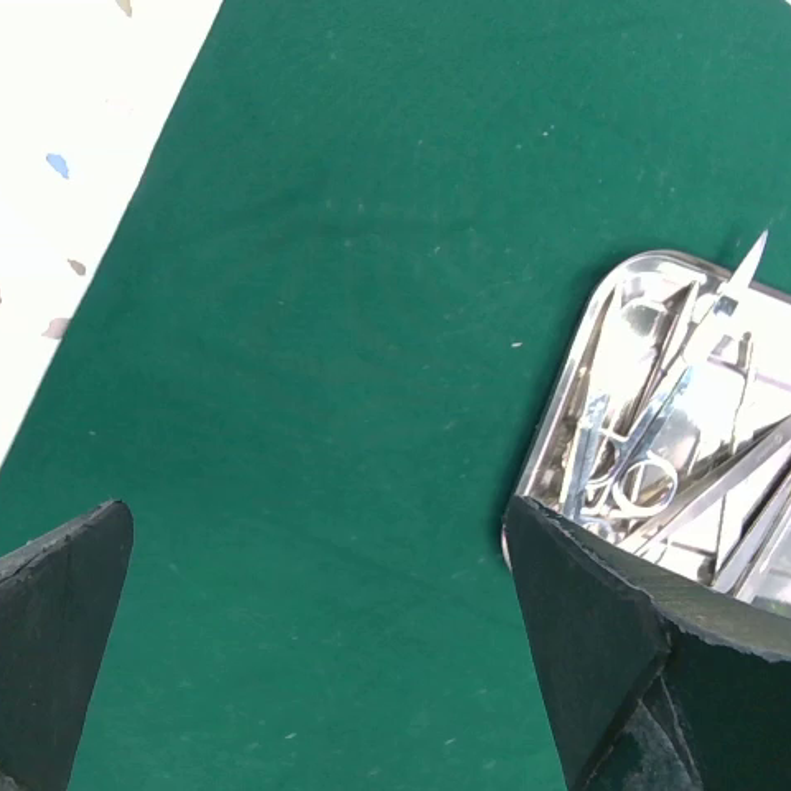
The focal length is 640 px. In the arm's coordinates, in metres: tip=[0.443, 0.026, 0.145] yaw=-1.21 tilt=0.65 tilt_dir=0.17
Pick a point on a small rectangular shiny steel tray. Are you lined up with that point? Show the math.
Small rectangular shiny steel tray: pixel (781, 371)
Going straight down, the gripper lands at: (287, 399)
Error right in the image ≈ 0.235 m
Error up in the image ≈ 0.009 m
Image right, in the arm's axes = (cos(yaw), sin(yaw)) = (cos(-1.21), sin(-1.21)) = (0.353, -0.936)
Image up, in the arm's axes = (-sin(yaw), cos(yaw)) = (0.936, 0.353)
Move = error right * image right + error up * image up = 0.235 * (0.353, -0.936) + 0.009 * (0.936, 0.353) = (0.091, -0.217) m
Target = tip + move = (0.443, 0.026) + (0.091, -0.217) = (0.534, -0.191) m
Length of the move = sqrt(0.091^2 + (-0.217)^2) = 0.235 m
Lined up (within 0.02 m)? 0.235 >= 0.02, so no
